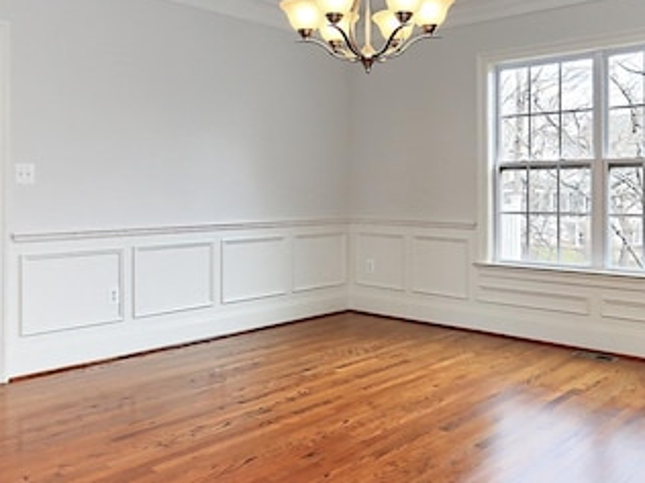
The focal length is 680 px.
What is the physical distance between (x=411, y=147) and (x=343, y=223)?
3.24 ft

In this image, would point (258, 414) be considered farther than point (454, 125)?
No

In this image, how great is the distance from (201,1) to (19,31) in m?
1.41

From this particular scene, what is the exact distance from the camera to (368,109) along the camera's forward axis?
244 inches

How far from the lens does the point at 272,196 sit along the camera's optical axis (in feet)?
18.8

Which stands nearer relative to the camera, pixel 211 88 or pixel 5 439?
pixel 5 439

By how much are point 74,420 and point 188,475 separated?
0.95 m

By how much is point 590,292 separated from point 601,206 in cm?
62

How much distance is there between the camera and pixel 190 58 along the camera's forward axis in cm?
501

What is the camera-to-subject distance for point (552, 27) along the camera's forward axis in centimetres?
499

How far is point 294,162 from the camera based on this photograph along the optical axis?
5.89 meters

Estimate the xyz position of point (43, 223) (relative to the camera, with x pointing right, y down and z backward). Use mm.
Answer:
(-1737, -119, -4254)

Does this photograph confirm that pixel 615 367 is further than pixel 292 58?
No

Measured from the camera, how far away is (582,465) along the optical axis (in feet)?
9.52

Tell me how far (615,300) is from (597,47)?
1798 mm

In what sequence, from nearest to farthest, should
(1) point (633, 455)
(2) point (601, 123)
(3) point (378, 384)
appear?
(1) point (633, 455) < (3) point (378, 384) < (2) point (601, 123)

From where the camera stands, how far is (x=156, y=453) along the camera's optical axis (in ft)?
9.91

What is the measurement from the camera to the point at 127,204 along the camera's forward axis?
4681 millimetres

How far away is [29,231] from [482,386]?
289cm

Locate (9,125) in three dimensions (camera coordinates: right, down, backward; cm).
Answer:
(-187, -70, -404)

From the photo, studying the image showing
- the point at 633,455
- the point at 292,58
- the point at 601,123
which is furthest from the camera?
the point at 292,58

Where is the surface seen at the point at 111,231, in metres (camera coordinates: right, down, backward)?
(-1.42, -0.07, -4.59)

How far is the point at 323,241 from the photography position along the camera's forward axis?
6.21m
